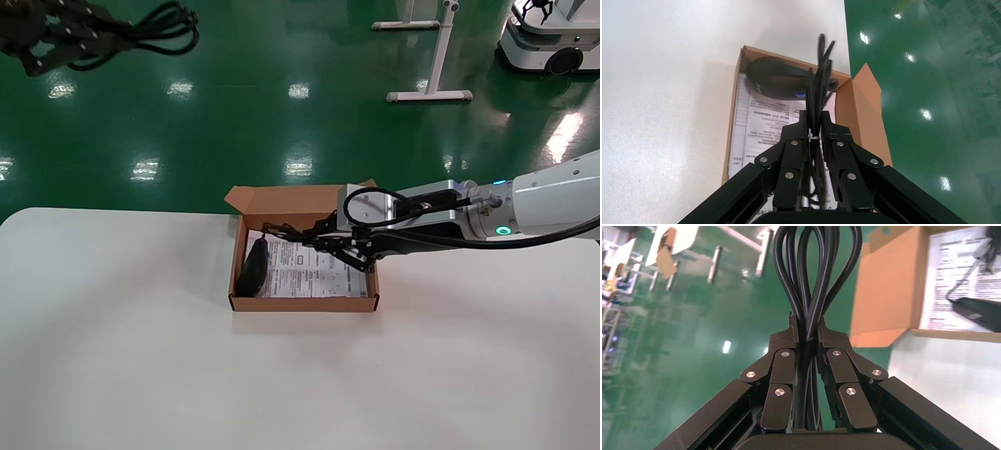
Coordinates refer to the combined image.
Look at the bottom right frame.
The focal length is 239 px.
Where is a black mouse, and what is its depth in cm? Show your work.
Pixel: (991, 314)
Edge pixels: (983, 327), (988, 300)
Span in pixels = sqrt((988 - 983)**2 + (327 - 300)**2) = 27 px
Physical span ~ 4.7 cm
Depth = focal length * physical span / span in pixels = 239 * 4.7 / 27 = 41.6 cm
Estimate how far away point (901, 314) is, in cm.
51.1
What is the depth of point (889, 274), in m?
0.57
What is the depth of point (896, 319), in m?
0.52
